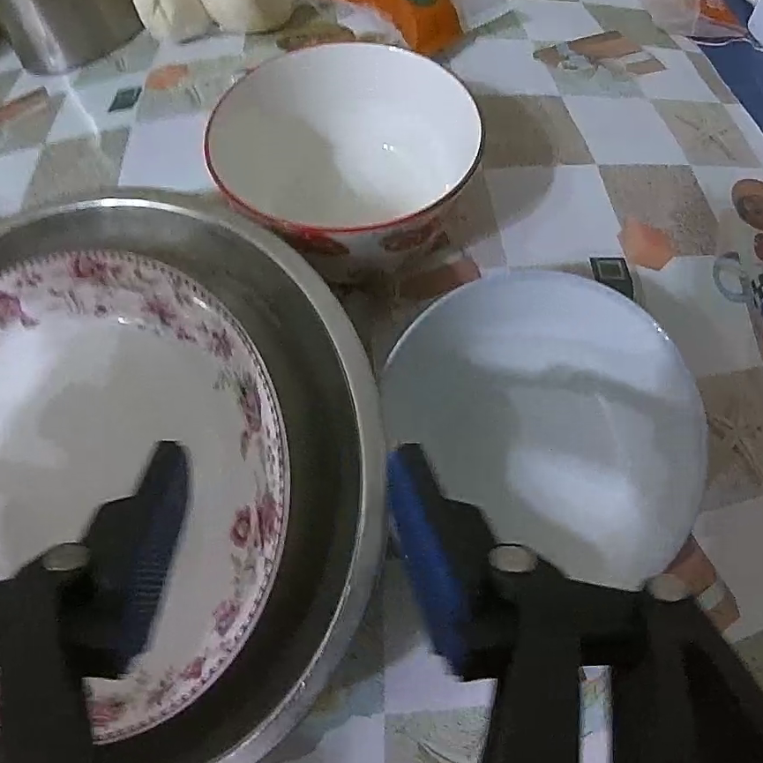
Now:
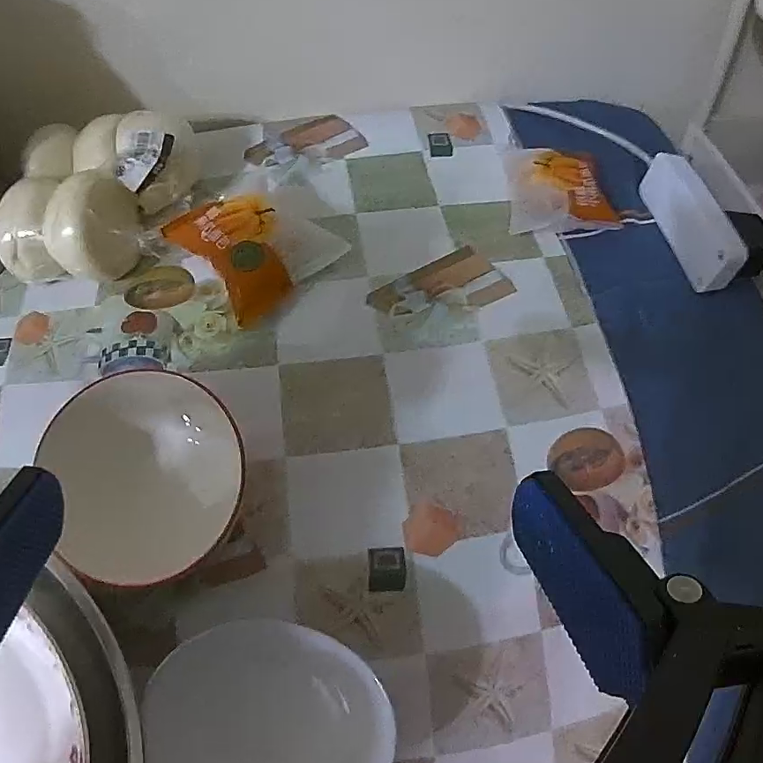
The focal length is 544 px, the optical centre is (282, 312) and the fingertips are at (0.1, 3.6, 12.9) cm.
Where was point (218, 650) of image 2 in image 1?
[486, 302]
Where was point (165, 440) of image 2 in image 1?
[370, 124]
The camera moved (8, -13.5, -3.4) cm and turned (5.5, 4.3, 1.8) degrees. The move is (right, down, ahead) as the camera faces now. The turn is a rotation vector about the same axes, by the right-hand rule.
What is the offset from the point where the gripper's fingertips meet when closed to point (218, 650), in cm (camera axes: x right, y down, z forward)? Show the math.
Same point in image 1: (486, 302)
Lens distortion: too large to triangulate
Depth by eye ≈ 21.4 cm
Right of the camera ≈ -3.0 cm
Down from the camera ≈ 15.6 cm
From the fingertips = (right, down, depth) - fingertips = (-3.0, 15.6, 21.4) - (0.1, 3.6, 12.9) = (-3.1, 12.0, 8.5) cm
Is that point where the fingertips would close? no
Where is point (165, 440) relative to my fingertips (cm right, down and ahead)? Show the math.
Same point in image 1: (370, 124)
Lens distortion: small
Without the rotation = (370, 124) rotated by (-5.5, -4.3, -1.8) degrees = (322, 180)
Shift in y = 180 - 440 = -260 px
Pixels from centre = 180 - 312 = -132 px
Depth = (focal length × move down - pixels from centre × move ahead) / shift = (544 × (-13.5) - (-132) × (-3.4)) / (-260) = (-7344 - 448.8) / (-260) = -7792.8 / (-260) = 30.0 cm
Right of the camera ≈ -6.7 cm
Down from the camera ≈ 7.3 cm
From the fingertips = (right, down, depth) - fingertips = (-6.7, 7.3, 30.0) - (0.1, 3.6, 12.9) = (-6.8, 3.7, 17.1) cm
Is that point where the fingertips would close? no
